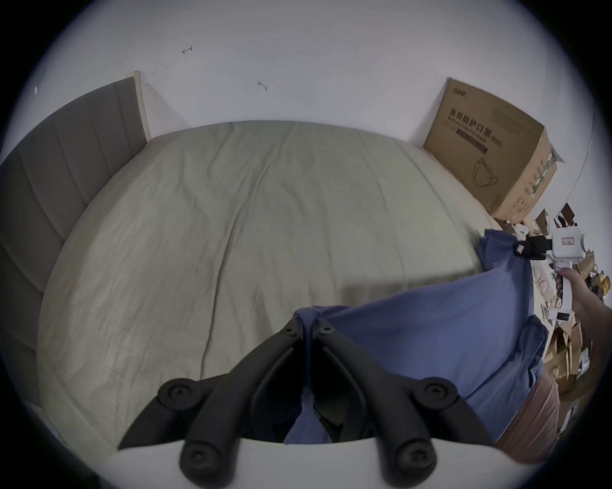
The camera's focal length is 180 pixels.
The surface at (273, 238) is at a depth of 265 millimetres.
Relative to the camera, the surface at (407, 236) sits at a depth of 306 millimetres.
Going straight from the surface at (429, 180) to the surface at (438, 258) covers 379 millimetres.
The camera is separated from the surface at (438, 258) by 283 millimetres.
